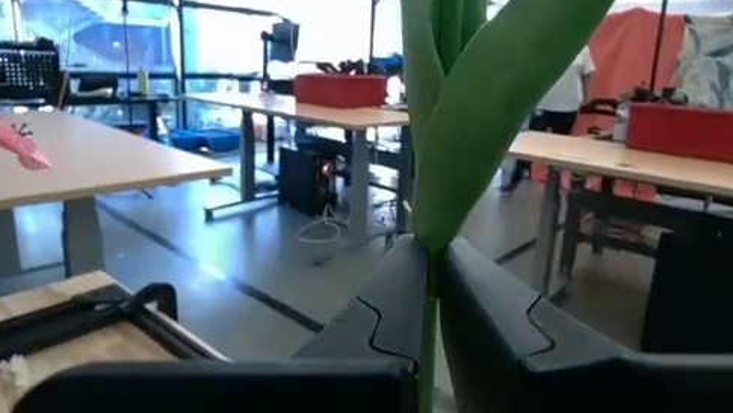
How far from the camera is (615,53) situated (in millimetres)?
3290

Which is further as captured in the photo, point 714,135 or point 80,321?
point 714,135

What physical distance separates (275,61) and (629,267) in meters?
3.017

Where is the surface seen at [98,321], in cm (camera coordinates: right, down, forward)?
(-35.2, 15.1, 67.4)

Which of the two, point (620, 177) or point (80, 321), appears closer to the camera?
point (80, 321)

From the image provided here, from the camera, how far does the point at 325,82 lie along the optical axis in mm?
3159

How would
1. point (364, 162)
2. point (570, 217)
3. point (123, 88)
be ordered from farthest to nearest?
point (123, 88) > point (364, 162) > point (570, 217)

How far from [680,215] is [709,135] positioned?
35.9cm

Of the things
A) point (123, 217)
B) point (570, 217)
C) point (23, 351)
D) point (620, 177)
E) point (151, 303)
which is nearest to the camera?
point (23, 351)

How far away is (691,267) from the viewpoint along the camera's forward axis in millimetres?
1946

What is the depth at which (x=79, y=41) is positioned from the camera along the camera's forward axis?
4305 mm

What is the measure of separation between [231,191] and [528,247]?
2.367m

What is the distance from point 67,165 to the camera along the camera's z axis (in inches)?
60.21

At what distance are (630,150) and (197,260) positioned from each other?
7.703 feet

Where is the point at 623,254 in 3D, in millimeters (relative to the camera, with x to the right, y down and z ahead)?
(1654, 311, 3085)

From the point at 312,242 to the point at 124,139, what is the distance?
1.442 meters

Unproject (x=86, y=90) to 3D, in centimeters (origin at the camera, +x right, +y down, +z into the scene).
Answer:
(-221.7, -92.9, 395.0)

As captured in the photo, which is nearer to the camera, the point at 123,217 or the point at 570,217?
the point at 570,217

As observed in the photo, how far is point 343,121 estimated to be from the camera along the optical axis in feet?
8.592

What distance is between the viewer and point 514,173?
4294 mm

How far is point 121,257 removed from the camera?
113.87 inches

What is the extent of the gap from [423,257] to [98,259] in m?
1.751

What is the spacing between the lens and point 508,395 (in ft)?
0.208
